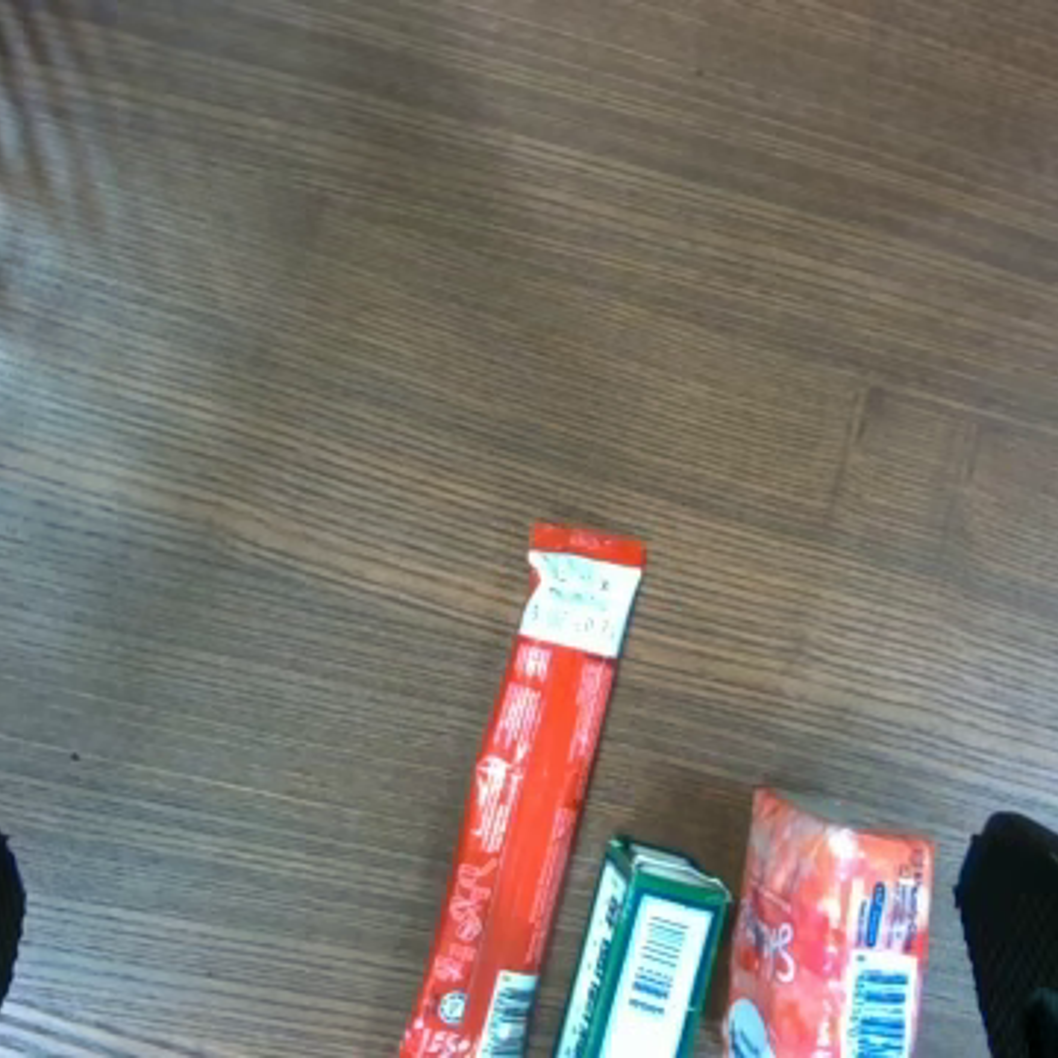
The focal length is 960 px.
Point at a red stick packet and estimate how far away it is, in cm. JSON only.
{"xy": [589, 562], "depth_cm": 25.3}
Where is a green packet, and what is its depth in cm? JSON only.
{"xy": [659, 906], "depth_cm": 22.4}
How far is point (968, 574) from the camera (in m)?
0.28
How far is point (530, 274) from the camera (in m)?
0.27
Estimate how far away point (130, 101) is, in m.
0.26
